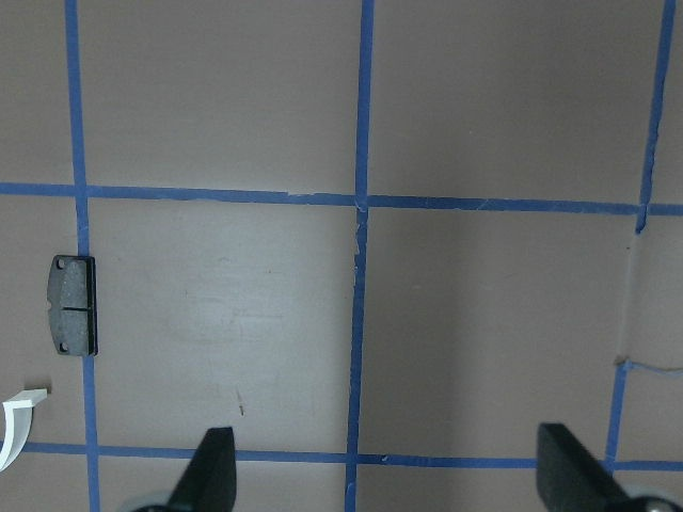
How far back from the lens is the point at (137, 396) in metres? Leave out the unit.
0.452
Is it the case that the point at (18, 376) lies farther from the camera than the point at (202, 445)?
yep
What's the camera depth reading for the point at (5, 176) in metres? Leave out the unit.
0.421
